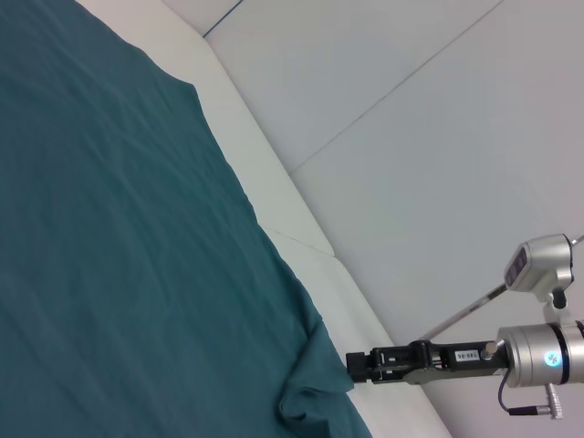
### Is the shirt seen at [137, 255] or is the spot at pixel [443, 26] the farther one from the camera?
That would be the spot at pixel [443, 26].

### Which is nearer to us in this shot, the spot at pixel [119, 337] or the spot at pixel [172, 213]?
The spot at pixel [119, 337] is closer to the camera.

### How much farther off is the spot at pixel [439, 215] than the spot at pixel [182, 332]? Roughly is fine.
Close to 475 mm.

### Work out how far the spot at pixel [328, 52] is from the camera's viewpoint. Roughly is fine.
The depth is 1017 mm.

### Guess how far the spot at pixel [115, 290] is from the lens. Roughly is fine.
The camera is 363 mm from the spot at pixel [115, 290].

### I want to know how far the spot at pixel [328, 52] is from the shirt seen at [137, 255]. Roughly is fine.
~715 mm

